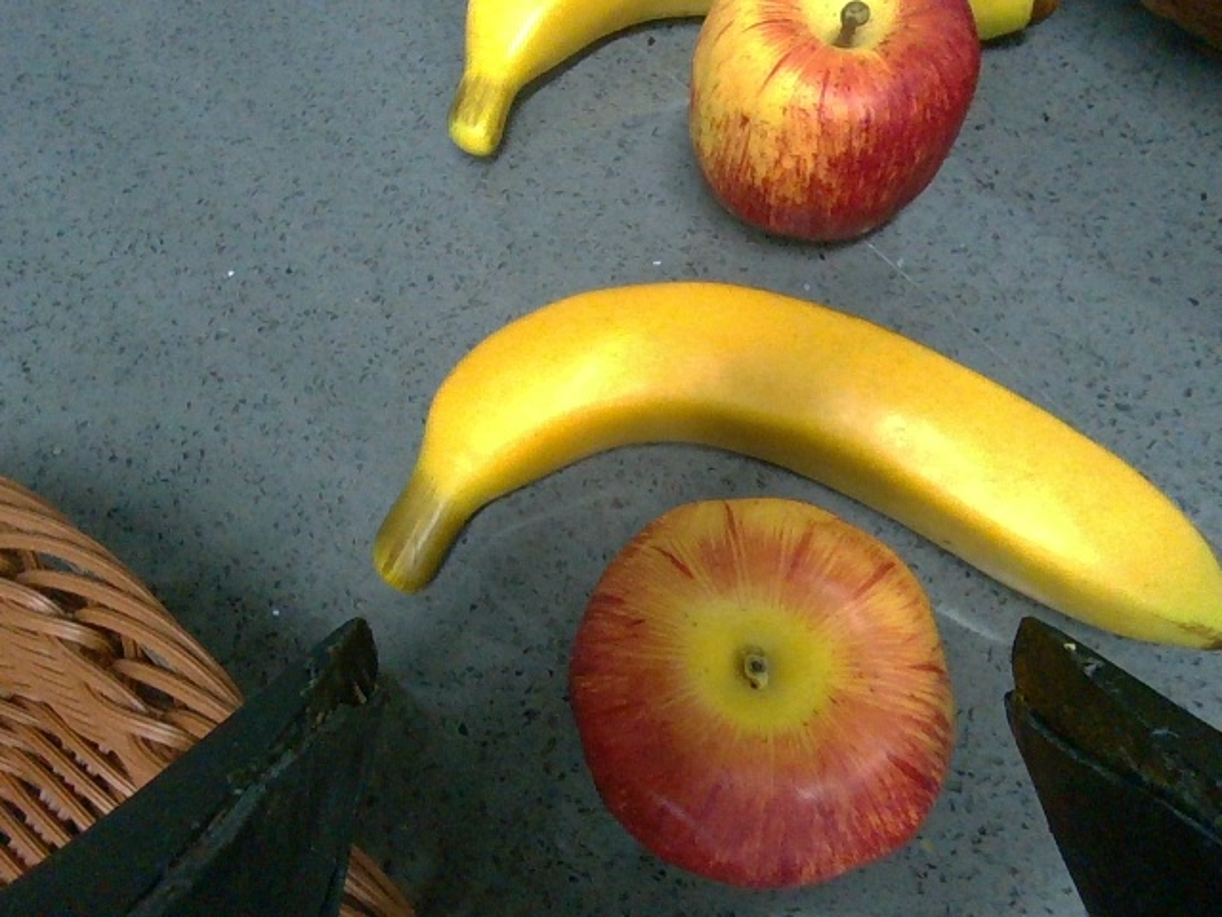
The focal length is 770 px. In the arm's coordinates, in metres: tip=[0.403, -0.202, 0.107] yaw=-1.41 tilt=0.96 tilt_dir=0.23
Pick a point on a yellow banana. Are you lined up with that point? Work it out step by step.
Yellow banana: at (783, 381)
Spot straight below the gripper: (677, 663)
Gap right in the image ≈ 0.025 m
Gap up in the image ≈ 0.069 m
Image right, in the arm's axes = (cos(yaw), sin(yaw)) = (cos(-1.41), sin(-1.41)) = (0.160, -0.987)
Image up, in the arm's axes = (-sin(yaw), cos(yaw)) = (0.987, 0.160)
Move = gap right × image right + gap up × image up = 0.025 × (0.160, -0.987) + 0.069 × (0.987, 0.160) = (0.072, -0.014) m
Target = tip + move = (0.403, -0.202) + (0.072, -0.014) = (0.475, -0.216) m
Distance to move = √(0.072² + (-0.014)²) = 0.073 m
Lined up (within 0.02 m)? 0.073 ≥ 0.02, so no
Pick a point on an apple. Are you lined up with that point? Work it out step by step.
Apple: at (760, 698)
Spot straight below the gripper: (677, 663)
Gap right in the image ≈ 0.012 m
Gap up in the image ≈ -0.006 m
Image right, in the arm's axes = (cos(yaw), sin(yaw)) = (cos(-1.41), sin(-1.41)) = (0.160, -0.987)
Image up, in the arm's axes = (-sin(yaw), cos(yaw)) = (0.987, 0.160)
Move = gap right × image right + gap up × image up = 0.012 × (0.160, -0.987) + (-0.006) × (0.987, 0.160) = (-0.004, -0.013) m
Target = tip + move = (0.403, -0.202) + (-0.004, -0.013) = (0.399, -0.215) m
Distance to move = √((-0.004)² + (-0.013)²) = 0.014 m
Lined up (within 0.02 m)? 0.014 < 0.02, so yes
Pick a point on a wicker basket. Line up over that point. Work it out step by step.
Wicker basket: at (107, 688)
Spot straight below the gripper: (677, 663)
Gap right in the image ≈ -0.093 m
Gap up in the image ≈ -0.005 m
Image right, in the arm's axes = (cos(yaw), sin(yaw)) = (cos(-1.41), sin(-1.41)) = (0.160, -0.987)
Image up, in the arm's axes = (-sin(yaw), cos(yaw)) = (0.987, 0.160)
Move = gap right × image right + gap up × image up = -0.093 × (0.160, -0.987) + (-0.005) × (0.987, 0.160) = (-0.020, 0.091) m
Target = tip + move = (0.403, -0.202) + (-0.020, 0.091) = (0.383, -0.111) m
Distance to move = √((-0.020)² + 0.091²) = 0.093 m
Already lined up (within 0.02 m)? 0.093 ≥ 0.02, so no
